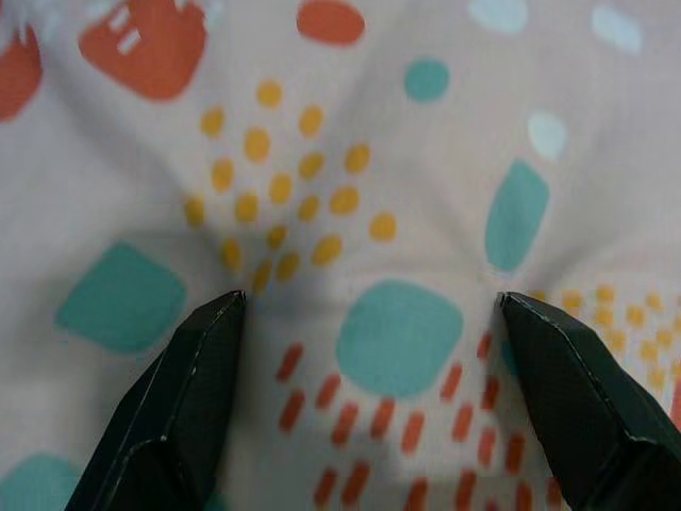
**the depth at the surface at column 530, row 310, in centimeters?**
9.0

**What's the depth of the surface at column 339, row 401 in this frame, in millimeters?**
89

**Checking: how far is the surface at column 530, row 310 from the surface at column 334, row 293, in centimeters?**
4.1

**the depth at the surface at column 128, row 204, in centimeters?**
10.2

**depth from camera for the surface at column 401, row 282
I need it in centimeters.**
9.8

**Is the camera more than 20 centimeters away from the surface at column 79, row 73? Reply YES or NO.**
NO

